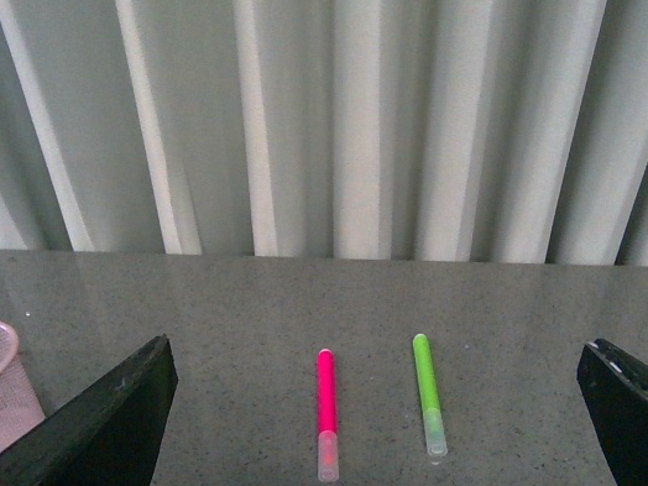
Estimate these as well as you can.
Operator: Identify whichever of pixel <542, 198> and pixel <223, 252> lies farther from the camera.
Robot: pixel <223, 252>
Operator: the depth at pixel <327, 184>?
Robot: approx. 644 millimetres
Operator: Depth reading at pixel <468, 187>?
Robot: approx. 602 millimetres
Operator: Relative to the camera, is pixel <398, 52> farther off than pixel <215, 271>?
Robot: nope
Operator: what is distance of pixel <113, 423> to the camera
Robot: approx. 78 millimetres
